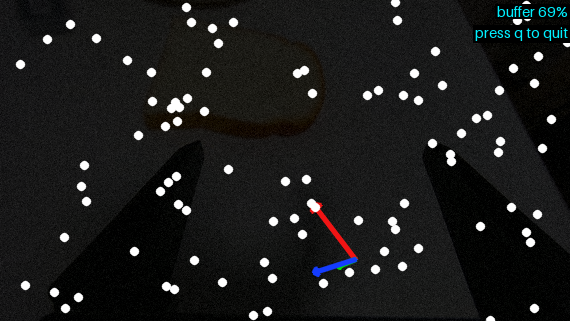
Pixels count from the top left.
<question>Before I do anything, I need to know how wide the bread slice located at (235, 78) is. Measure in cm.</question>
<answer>13.6cm</answer>
